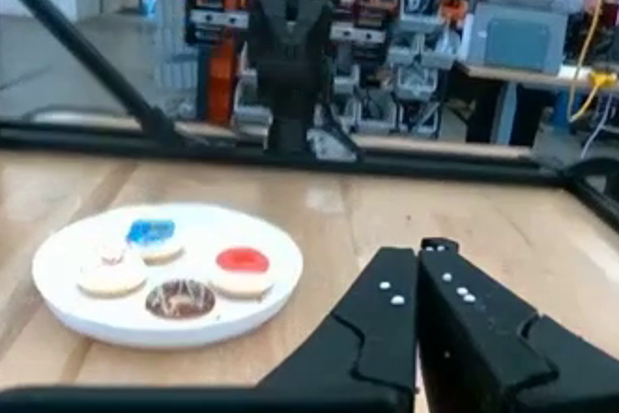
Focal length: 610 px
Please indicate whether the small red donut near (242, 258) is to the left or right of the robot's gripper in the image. Left.
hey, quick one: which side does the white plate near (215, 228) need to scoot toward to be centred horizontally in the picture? Right.
